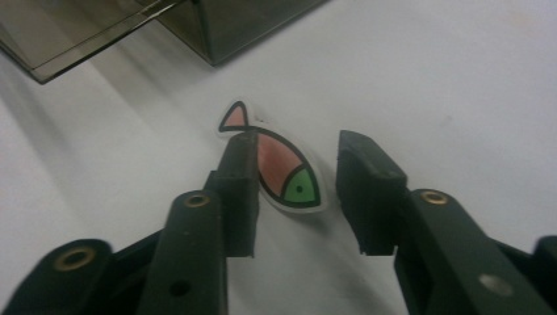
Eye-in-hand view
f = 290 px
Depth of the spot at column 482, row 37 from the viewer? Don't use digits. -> Six inches
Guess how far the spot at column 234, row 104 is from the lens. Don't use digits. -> Five inches
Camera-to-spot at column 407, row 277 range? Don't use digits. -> Three inches
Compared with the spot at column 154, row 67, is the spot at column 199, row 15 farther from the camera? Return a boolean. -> False
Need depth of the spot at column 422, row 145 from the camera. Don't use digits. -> Five inches
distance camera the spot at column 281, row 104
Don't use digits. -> Five inches
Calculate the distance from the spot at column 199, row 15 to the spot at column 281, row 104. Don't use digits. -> Two inches
